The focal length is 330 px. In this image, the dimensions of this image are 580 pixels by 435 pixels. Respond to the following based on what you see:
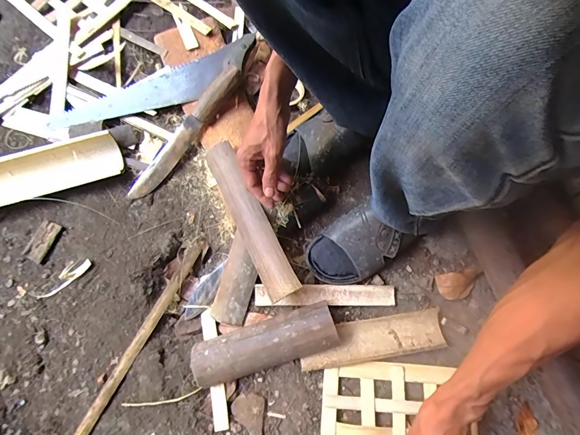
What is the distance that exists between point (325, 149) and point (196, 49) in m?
0.340

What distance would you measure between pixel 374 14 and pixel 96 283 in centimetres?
57.1

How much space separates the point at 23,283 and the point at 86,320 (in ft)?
0.423

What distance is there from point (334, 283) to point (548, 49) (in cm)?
46.3

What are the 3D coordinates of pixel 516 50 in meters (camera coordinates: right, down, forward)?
(0.088, -0.065, 0.129)

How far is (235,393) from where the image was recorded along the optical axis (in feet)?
1.755

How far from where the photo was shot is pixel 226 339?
526 mm

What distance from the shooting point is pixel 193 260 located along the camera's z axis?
1.973ft

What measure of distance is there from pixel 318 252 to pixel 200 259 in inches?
8.57

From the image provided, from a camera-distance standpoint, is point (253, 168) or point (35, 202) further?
point (35, 202)

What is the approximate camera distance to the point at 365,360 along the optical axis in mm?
520

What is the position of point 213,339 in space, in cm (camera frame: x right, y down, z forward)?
(-12.2, 19.7, 53.8)

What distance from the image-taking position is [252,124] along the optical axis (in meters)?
0.462

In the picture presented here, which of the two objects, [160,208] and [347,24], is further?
[160,208]

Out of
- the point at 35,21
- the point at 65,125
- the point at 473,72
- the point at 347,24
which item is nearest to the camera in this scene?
the point at 473,72

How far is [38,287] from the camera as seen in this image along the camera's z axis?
0.564 m

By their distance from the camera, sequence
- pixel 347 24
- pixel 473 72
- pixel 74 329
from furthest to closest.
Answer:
1. pixel 74 329
2. pixel 347 24
3. pixel 473 72

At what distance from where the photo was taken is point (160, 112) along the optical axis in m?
0.648

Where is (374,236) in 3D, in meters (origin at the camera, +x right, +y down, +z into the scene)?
(0.135, 0.031, 0.529)

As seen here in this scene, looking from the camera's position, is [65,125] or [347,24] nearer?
[347,24]

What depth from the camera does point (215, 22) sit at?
0.690 m

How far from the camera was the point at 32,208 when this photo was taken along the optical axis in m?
0.584

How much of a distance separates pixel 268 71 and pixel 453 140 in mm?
326
